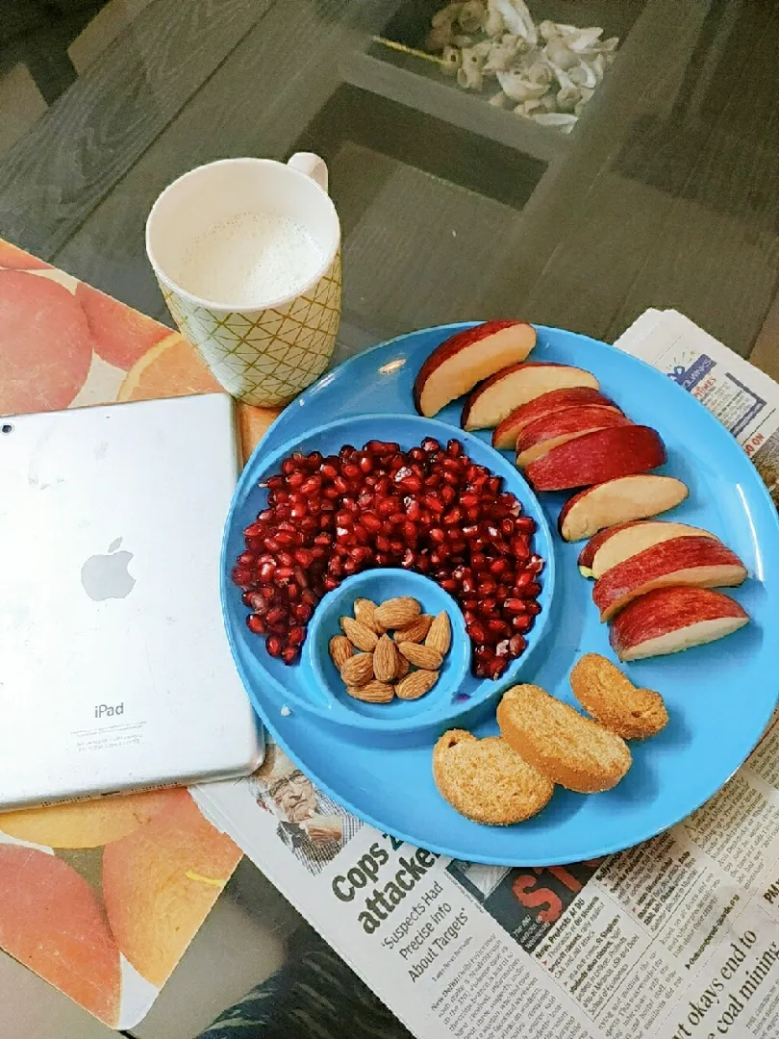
How far does the small blue bowl at (306, 671) lie from the point of view of this shot? A rough figure will do. Answer: 58 centimetres
What's the distance between the small blue bowl at (306, 671) and the white ceramic mug at (263, 326)? A rough figure will do. Answer: 17 centimetres
What is the distance between the apple slice at (667, 571) and the toasted bread slice at (562, 741), measured point to point? A rough figure will do. Answer: 10 centimetres
distance from camera to the apple slice at (667, 571)? A rough figure will do. Answer: 56 centimetres
Distance between pixel (532, 795) and the pomegranate aril pile at (392, 533) please
A rough figure will do. Answer: 15 centimetres
Depth to the toasted bread slice at (562, 741), please. A rough figure will do. Answer: 55 centimetres
